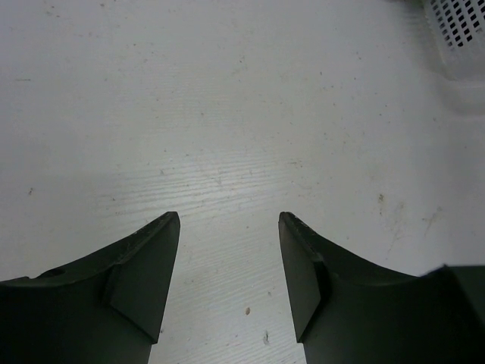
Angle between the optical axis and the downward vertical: 28°
